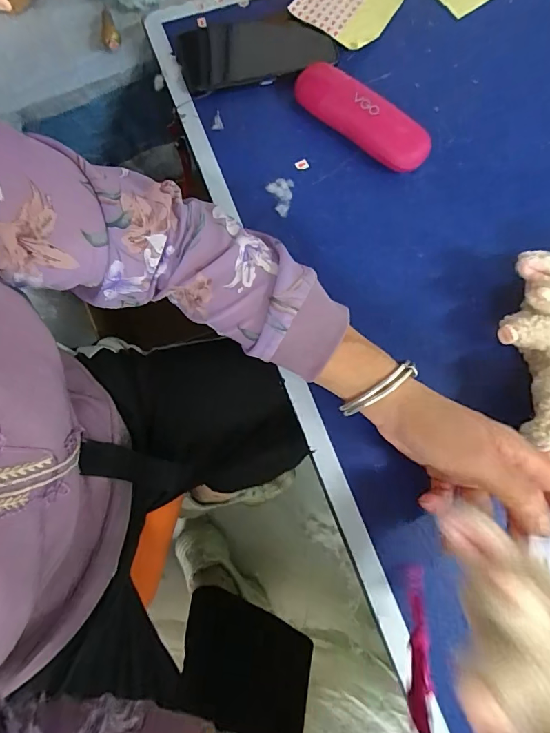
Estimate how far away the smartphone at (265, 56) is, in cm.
45.1
